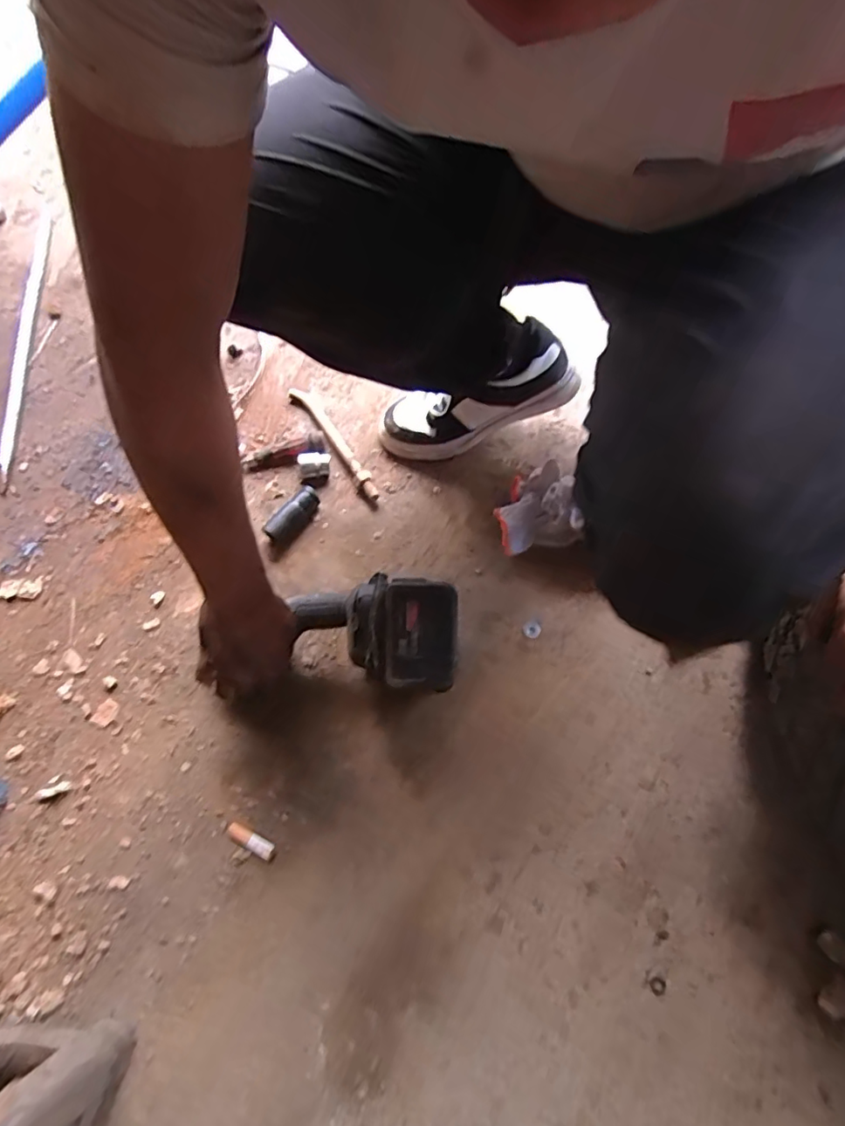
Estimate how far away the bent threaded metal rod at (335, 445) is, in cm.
77.2
